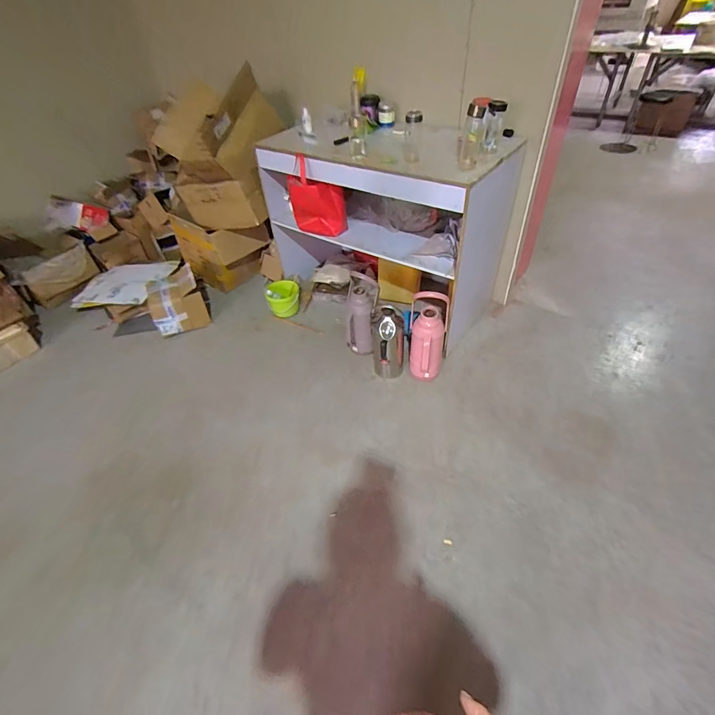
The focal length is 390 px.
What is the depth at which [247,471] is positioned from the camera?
1.571m

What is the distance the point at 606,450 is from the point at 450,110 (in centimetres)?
164.8

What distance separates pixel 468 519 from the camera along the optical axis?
1377 mm

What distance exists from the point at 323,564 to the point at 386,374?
33.90 inches

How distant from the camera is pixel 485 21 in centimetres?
155.7

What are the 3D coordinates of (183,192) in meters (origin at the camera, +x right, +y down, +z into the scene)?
(-0.934, -0.886, 2.079)

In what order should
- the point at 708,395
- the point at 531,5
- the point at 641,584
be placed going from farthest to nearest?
the point at 708,395 → the point at 531,5 → the point at 641,584

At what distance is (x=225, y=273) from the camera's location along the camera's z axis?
2.251 metres

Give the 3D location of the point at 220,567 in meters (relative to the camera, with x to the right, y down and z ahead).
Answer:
(-0.472, 0.723, 1.335)

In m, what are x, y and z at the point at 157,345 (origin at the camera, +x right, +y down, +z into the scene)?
(-1.034, -0.064, 2.009)

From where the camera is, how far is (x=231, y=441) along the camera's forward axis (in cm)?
166.9

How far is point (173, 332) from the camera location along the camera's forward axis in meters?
2.055

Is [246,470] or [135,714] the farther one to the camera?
[246,470]

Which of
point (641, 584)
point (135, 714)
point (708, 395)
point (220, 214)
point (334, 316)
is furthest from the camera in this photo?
point (334, 316)

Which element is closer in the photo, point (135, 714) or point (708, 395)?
point (135, 714)

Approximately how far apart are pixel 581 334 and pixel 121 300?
2.468 metres

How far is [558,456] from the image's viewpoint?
5.218 ft

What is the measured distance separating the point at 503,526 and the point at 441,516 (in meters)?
0.214

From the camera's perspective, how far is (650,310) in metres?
2.186

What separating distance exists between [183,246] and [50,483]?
1.375 meters

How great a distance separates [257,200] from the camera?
201.7 cm

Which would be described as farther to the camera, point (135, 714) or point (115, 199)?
point (115, 199)

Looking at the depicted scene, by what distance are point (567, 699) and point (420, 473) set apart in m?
0.739
